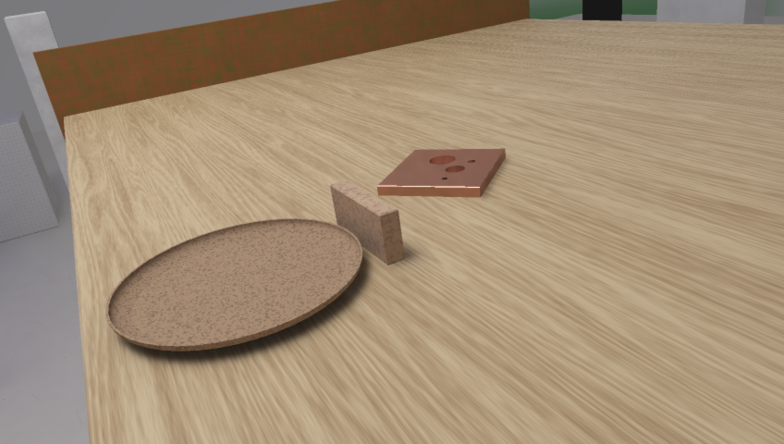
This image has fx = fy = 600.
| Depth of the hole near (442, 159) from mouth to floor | 0.7 centimeters |
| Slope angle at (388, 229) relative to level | 90° |
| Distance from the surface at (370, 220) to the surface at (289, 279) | 5.9 centimeters |
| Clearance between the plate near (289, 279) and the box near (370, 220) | 0.4 centimeters |
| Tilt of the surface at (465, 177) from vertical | 89° |
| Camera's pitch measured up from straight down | 66° |
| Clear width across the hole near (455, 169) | 1.6 centimeters |
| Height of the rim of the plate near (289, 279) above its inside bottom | 0.8 centimeters |
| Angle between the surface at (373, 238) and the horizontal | 90° |
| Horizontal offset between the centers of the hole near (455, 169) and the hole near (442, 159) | 2.8 centimeters |
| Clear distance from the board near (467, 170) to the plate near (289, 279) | 7.3 centimeters |
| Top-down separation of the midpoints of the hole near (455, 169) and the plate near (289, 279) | 20.0 centimeters |
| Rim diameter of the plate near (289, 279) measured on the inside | 14.7 centimeters |
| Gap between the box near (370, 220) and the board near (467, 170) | 5.3 centimeters |
